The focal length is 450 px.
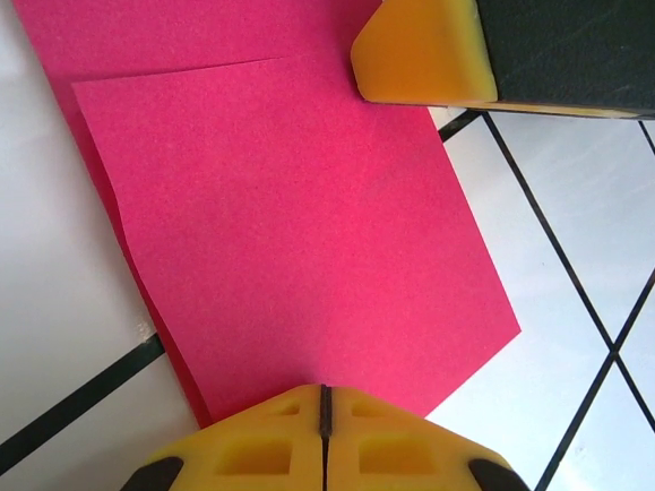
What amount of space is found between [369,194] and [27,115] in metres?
0.075

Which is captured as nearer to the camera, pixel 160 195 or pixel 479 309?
pixel 160 195

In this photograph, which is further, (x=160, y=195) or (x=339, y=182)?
(x=339, y=182)

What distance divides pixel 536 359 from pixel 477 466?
0.091 metres

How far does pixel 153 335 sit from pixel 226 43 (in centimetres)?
6.6

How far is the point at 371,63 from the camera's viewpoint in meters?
0.111

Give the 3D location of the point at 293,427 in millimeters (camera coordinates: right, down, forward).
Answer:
(-6, 30, 73)

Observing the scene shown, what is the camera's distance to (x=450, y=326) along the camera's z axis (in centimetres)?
12.3

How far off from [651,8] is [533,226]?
0.264 feet

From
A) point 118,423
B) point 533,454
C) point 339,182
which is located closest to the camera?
point 118,423

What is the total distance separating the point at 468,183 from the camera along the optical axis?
0.452 ft

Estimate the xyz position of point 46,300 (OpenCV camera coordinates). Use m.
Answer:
(-0.048, 0.009, 0.076)

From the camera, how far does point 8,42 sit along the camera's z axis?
7.9 centimetres

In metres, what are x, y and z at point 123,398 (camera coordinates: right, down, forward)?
(-0.037, 0.028, 0.079)

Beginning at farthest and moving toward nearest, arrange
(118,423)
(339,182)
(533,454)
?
(533,454) → (339,182) → (118,423)

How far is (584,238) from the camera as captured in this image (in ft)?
0.544

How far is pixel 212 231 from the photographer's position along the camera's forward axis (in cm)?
9.2

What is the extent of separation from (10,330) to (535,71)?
0.105 metres

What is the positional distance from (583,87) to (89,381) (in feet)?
0.344

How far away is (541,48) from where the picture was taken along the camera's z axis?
0.085 m

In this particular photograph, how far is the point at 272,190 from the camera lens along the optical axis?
0.101 meters

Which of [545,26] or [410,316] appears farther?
[410,316]

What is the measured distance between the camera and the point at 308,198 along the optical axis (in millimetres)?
105
